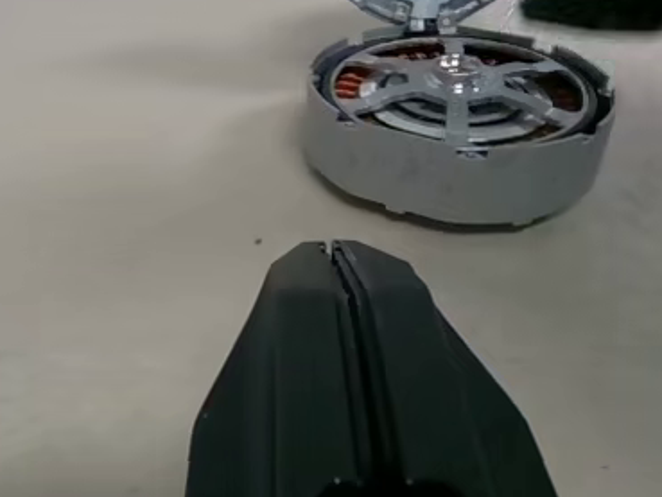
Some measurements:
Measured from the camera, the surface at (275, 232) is 21cm away.
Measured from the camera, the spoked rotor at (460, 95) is 22cm away.
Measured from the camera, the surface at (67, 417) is 15cm away.
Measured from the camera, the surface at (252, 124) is 26cm away.
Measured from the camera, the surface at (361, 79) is 23cm away.
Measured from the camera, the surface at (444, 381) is 7cm away.
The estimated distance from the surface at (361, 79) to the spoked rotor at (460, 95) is 3cm.
